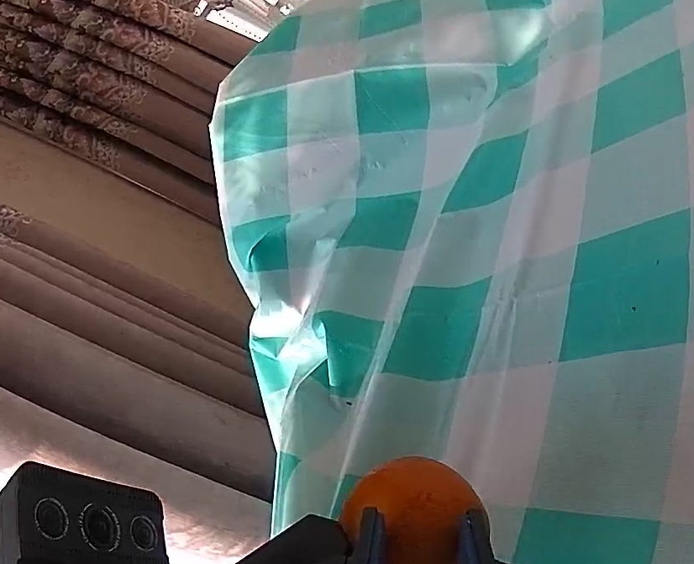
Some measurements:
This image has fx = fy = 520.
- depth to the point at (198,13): 100.7 cm
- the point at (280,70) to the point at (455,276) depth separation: 14.6 cm
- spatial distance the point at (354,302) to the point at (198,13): 95.7 cm
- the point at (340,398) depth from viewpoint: 33.6 cm
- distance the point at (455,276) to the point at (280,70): 26.7 cm
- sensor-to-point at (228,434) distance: 56.3 cm
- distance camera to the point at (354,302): 36.3 cm
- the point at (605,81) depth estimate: 25.5 cm
